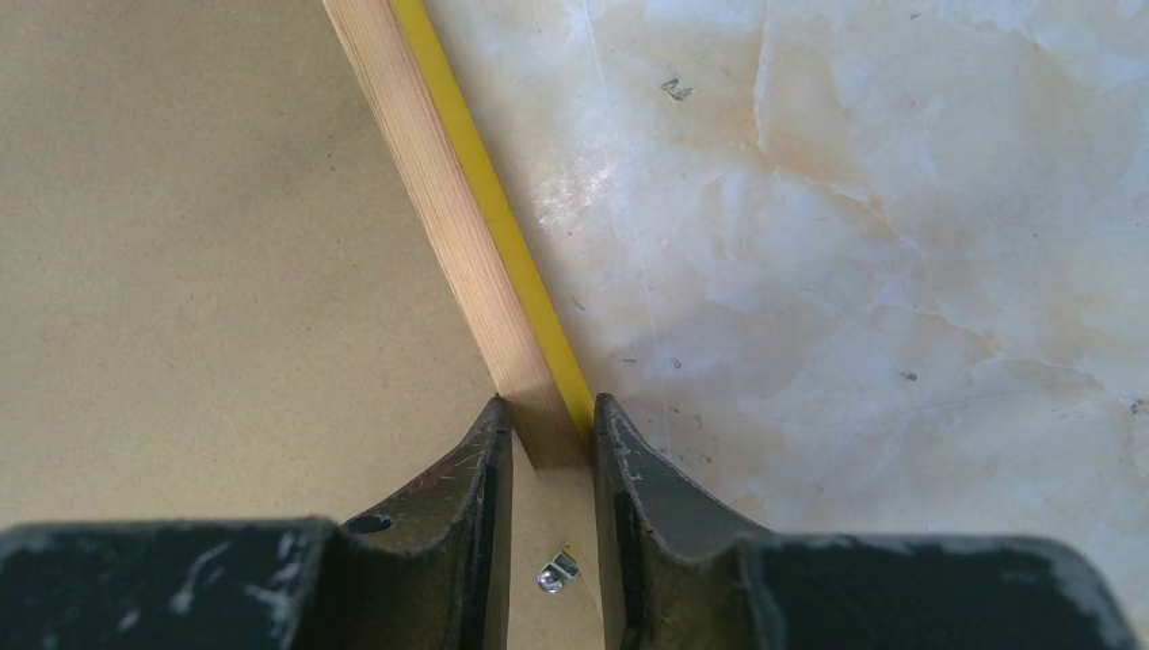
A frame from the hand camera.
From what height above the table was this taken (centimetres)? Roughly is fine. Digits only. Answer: 14
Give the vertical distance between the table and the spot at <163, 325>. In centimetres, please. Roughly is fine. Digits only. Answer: 0
